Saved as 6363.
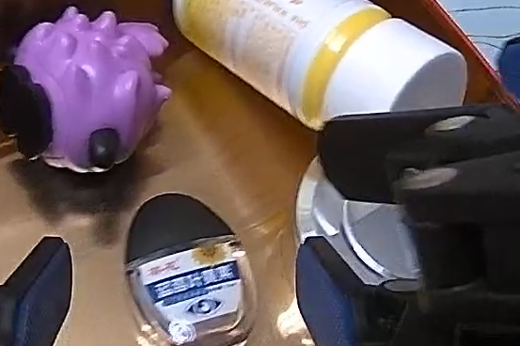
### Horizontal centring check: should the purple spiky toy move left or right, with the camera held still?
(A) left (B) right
B

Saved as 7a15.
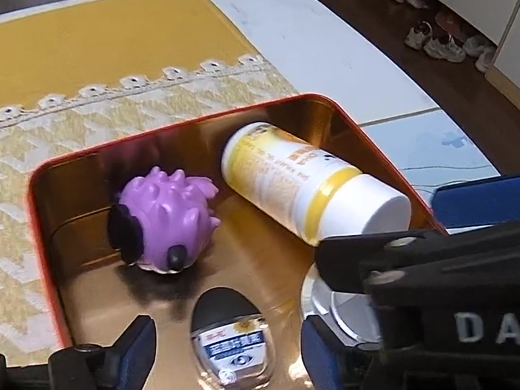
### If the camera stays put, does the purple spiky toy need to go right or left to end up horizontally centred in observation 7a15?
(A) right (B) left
A

